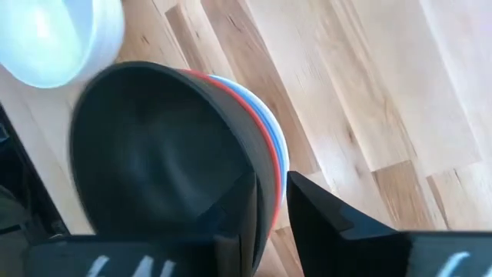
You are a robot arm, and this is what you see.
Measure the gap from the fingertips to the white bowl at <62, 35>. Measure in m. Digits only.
0.325
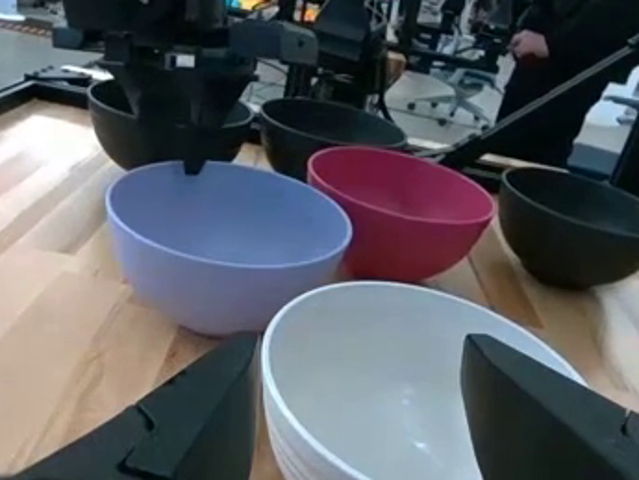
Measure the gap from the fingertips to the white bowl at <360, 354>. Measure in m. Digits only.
0.219
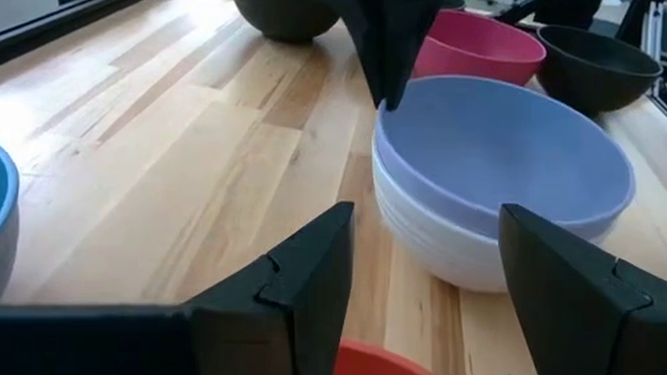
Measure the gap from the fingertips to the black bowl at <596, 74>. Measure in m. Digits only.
0.419
